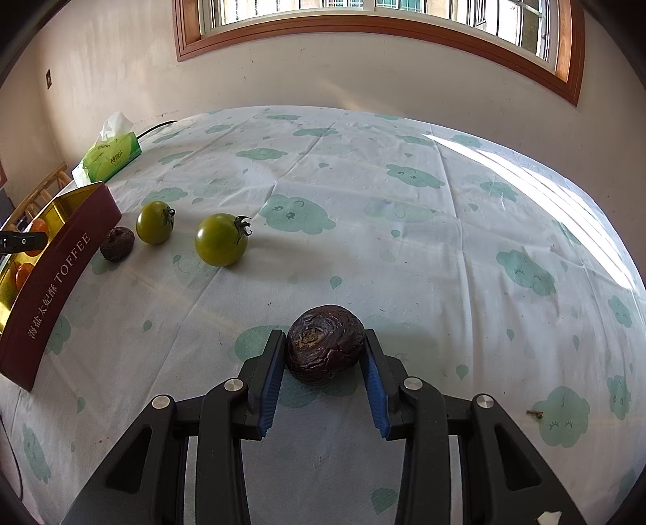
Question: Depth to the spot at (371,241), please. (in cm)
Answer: About 17.6 cm

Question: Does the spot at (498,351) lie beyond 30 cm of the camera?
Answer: No

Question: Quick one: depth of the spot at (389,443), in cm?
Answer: About 9.4 cm

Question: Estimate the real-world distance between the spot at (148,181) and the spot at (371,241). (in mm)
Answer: About 305 mm

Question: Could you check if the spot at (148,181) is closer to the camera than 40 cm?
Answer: Yes

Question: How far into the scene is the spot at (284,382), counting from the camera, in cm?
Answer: About 11.5 cm

